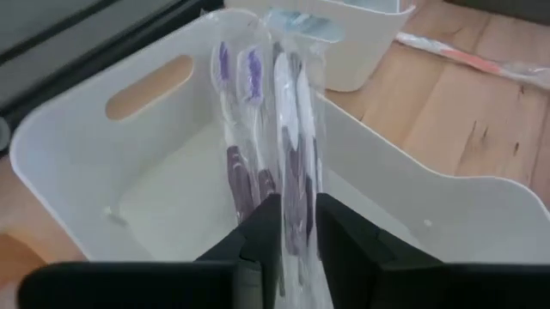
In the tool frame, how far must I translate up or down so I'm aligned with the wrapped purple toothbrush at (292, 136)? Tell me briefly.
Shift 2.1 cm up.
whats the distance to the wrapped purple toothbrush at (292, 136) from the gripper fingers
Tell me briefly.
Roughly 3.3 cm.
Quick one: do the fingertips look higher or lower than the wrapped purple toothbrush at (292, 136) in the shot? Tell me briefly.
The fingertips are lower in the shot.
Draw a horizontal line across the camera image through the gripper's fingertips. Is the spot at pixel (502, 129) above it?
Yes.
